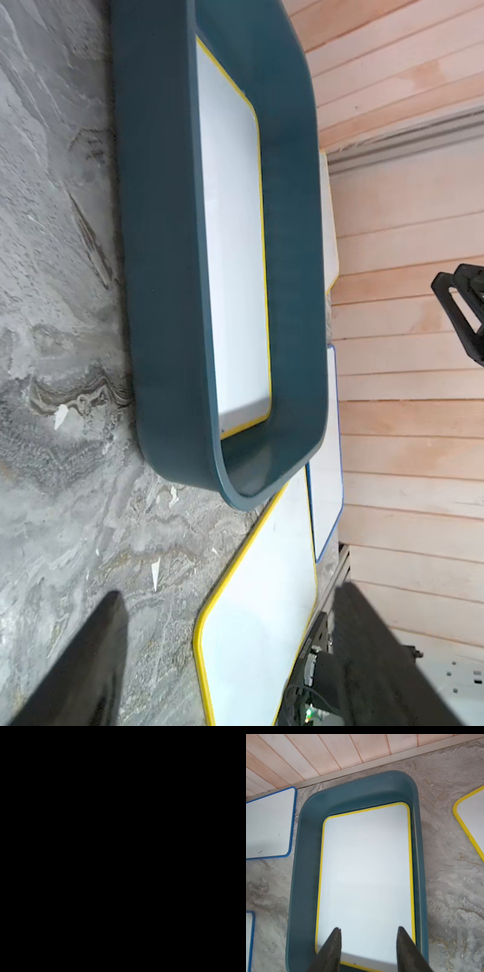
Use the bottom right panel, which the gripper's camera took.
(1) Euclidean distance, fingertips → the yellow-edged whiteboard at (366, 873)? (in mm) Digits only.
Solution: 211
